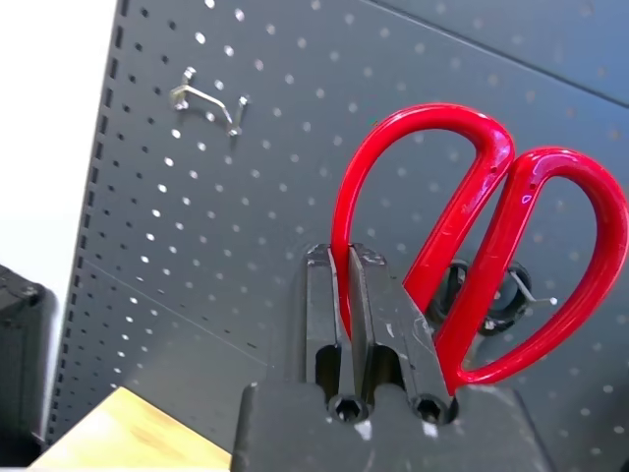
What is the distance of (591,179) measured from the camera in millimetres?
103

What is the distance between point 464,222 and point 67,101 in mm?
405

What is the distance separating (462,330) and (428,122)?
0.060m

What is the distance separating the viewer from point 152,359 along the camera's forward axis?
14.76 inches

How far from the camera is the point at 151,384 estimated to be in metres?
0.386

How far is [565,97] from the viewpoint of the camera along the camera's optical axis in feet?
0.744

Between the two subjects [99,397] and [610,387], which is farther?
[99,397]

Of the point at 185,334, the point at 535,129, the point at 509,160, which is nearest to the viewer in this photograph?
the point at 509,160

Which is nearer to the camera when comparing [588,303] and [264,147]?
[588,303]

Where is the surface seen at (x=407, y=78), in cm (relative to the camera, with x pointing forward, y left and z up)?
(24.6, -6.0, 10.2)

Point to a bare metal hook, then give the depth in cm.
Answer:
(204, 96), 29.2 cm

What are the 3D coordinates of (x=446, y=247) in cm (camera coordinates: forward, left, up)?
(10.7, -3.7, -0.2)

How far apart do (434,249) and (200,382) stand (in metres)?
0.322

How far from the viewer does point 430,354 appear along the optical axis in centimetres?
7.5

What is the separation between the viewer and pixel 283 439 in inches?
2.15

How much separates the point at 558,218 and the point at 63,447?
1.416ft

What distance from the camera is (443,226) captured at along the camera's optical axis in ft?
0.354

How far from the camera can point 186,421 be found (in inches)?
15.23
